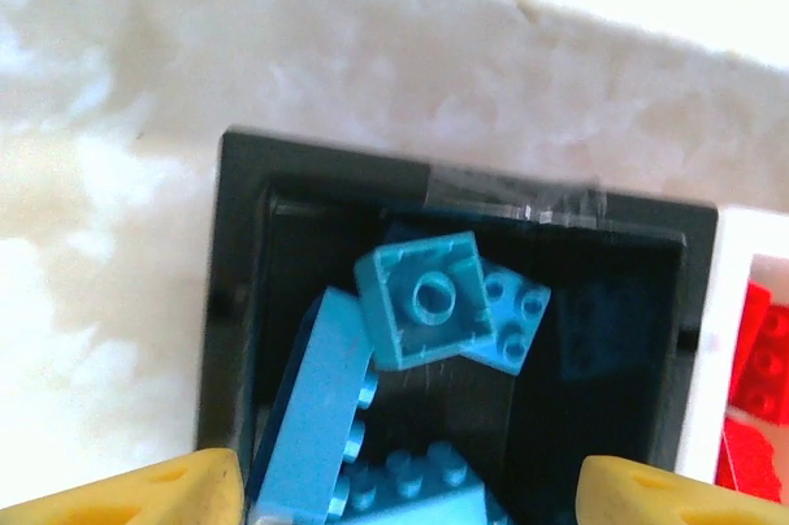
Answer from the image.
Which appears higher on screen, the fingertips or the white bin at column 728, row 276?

The white bin at column 728, row 276 is higher in the picture.

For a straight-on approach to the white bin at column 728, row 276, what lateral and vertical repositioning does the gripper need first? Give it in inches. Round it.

Move the gripper 3 inches to the right and 1 inch up.

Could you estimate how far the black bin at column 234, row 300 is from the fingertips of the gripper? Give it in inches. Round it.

The black bin at column 234, row 300 is 2 inches away.

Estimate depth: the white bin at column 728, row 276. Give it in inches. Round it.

5 inches from the camera.

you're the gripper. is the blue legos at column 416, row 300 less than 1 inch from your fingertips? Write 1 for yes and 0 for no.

0

